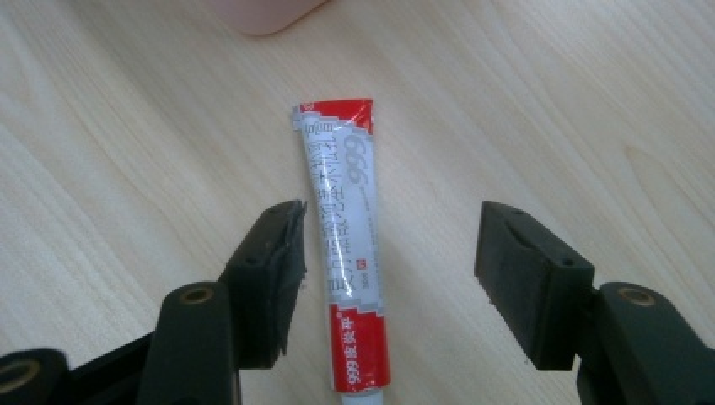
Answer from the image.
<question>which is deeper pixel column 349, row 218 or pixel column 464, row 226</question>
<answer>Pixel column 464, row 226.</answer>
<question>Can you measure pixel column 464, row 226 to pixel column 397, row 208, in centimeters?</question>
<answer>Roughly 3.1 centimeters.</answer>
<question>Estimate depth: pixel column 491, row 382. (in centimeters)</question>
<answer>Roughly 15.1 centimeters.</answer>
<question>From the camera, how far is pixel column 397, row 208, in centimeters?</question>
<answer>Roughly 15.8 centimeters.</answer>
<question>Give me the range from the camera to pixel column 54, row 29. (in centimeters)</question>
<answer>Roughly 15.5 centimeters.</answer>
